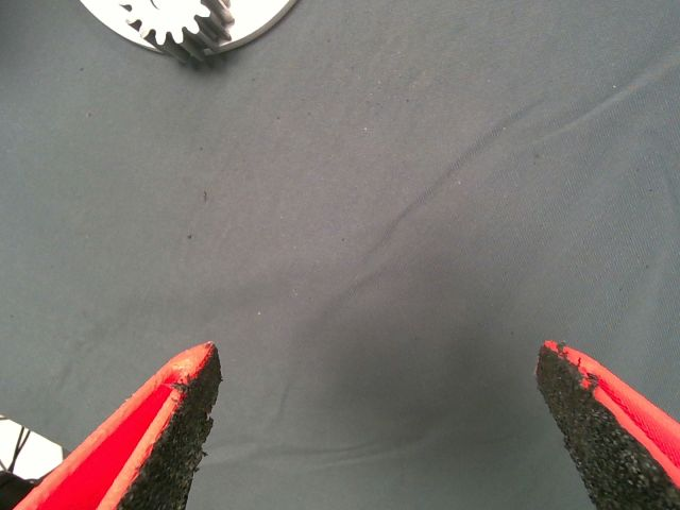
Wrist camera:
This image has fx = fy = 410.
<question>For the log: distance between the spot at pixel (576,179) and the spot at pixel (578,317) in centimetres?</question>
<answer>The spot at pixel (576,179) and the spot at pixel (578,317) are 7 centimeters apart.</answer>
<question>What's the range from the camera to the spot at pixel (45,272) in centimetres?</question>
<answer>The estimated depth of the spot at pixel (45,272) from the camera is 22 centimeters.</answer>
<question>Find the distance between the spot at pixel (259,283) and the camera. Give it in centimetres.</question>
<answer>Judging by eye, the spot at pixel (259,283) is 22 centimeters from the camera.</answer>
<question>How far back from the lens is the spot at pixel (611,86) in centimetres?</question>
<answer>The picture puts the spot at pixel (611,86) at a depth of 20 centimeters.</answer>
